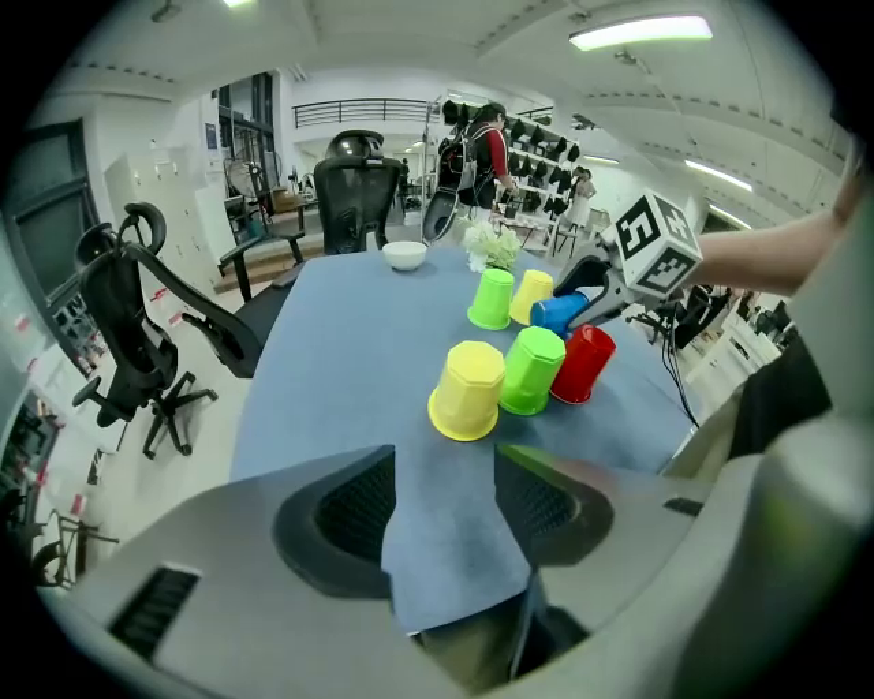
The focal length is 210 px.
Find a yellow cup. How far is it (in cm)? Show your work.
Location: (462, 404)
Endpoints: (439, 381), (498, 400)
Apparent span = sqrt((498 - 439)**2 + (400 - 381)**2) = 62 px
True span ~ 5.1 cm
Depth = focal length * true span / apparent span = 210 * 5.1 / 62 = 17.3 cm
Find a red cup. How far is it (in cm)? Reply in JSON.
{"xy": [590, 348], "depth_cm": 19.7}
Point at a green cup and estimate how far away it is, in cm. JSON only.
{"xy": [536, 358], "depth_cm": 17.9}
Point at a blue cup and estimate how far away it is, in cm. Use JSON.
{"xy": [553, 314], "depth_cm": 27.6}
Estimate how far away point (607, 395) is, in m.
0.238
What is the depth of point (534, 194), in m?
2.309
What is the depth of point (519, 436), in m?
0.196
